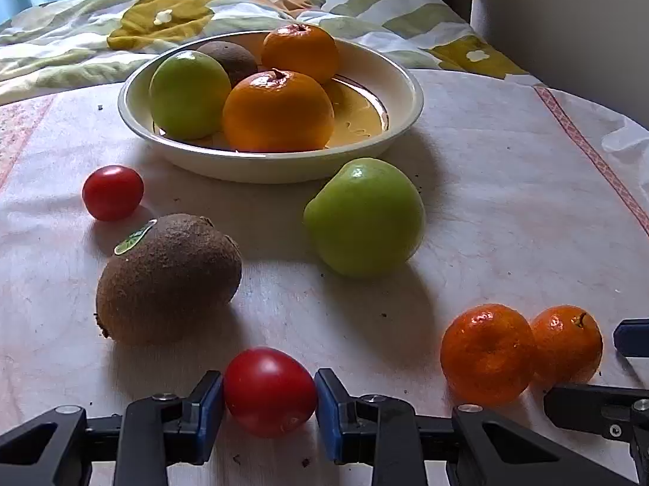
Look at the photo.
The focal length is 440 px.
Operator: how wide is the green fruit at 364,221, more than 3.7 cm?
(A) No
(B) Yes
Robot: B
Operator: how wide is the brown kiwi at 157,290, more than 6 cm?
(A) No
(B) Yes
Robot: A
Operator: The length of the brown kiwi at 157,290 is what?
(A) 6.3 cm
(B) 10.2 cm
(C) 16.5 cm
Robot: A
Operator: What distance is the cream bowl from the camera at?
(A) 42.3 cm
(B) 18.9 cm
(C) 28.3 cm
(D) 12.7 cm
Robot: C
